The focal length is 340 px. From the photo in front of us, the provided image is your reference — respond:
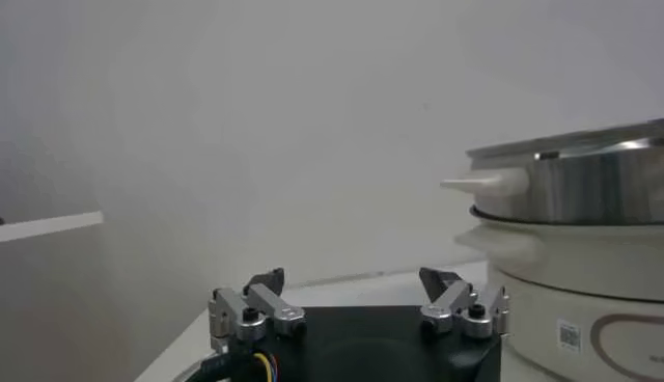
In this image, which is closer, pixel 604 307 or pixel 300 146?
pixel 604 307

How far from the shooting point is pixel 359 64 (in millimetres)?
673

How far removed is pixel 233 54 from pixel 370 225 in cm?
43.9

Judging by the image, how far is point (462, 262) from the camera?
2.295 ft

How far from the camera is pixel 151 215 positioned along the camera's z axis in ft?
2.316

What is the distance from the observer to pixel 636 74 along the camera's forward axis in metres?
0.672

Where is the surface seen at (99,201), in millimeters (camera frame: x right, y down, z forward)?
(-493, 16, 705)

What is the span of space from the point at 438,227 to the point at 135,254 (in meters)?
0.636

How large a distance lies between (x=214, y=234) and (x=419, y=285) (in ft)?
1.386

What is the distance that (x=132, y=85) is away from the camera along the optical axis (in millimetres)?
683

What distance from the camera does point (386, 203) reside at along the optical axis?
69.6 cm

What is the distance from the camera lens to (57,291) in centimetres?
72.3

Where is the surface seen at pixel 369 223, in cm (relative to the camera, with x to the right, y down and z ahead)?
(7.1, 6.0, 69.9)

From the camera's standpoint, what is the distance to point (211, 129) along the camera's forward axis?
0.688 metres

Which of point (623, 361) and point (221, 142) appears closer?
point (623, 361)

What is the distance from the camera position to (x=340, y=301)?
0.596 metres

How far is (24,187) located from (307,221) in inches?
23.54

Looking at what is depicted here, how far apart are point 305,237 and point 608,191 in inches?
21.02

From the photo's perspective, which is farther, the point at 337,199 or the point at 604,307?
the point at 337,199

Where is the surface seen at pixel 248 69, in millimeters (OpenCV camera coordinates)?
(-173, -249, 677)

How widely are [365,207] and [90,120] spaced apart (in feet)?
1.934
